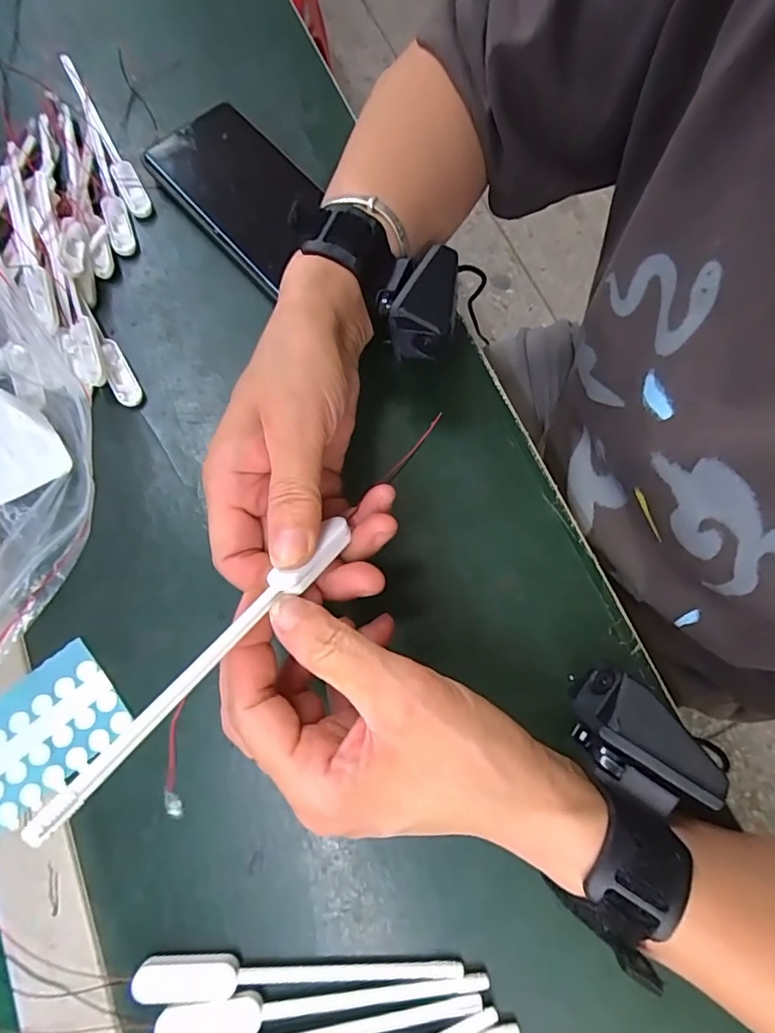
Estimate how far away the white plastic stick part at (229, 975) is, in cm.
23.2
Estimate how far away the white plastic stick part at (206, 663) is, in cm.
18.2
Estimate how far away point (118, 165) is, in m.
0.349
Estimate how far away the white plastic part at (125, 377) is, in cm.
30.8
